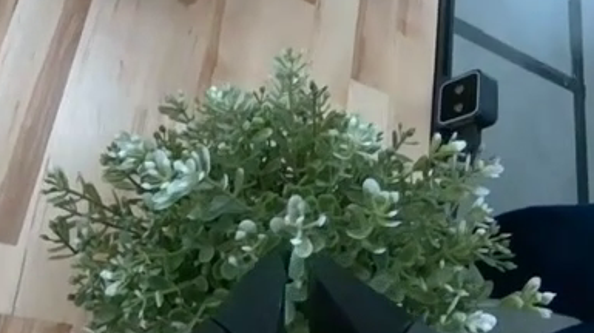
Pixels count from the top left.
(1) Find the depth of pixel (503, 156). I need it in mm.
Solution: About 1993 mm.
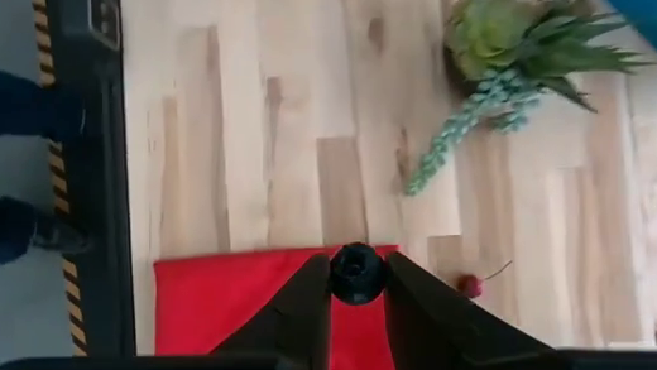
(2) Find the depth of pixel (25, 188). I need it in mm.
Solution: About 1171 mm.
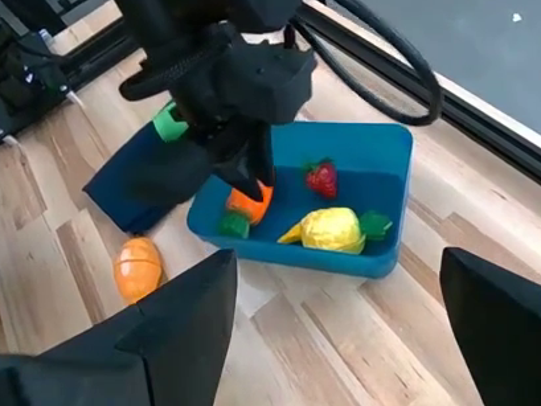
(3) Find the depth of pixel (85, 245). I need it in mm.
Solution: About 502 mm.
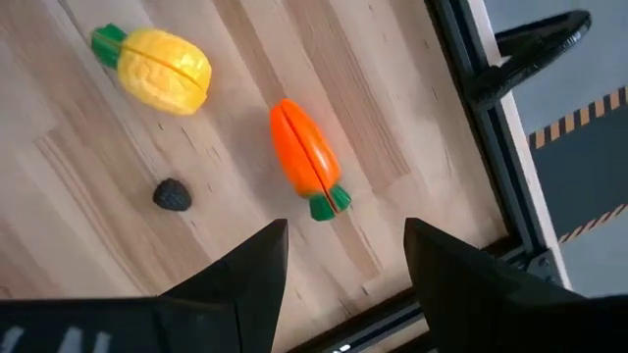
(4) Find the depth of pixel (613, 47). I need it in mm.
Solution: About 1193 mm.
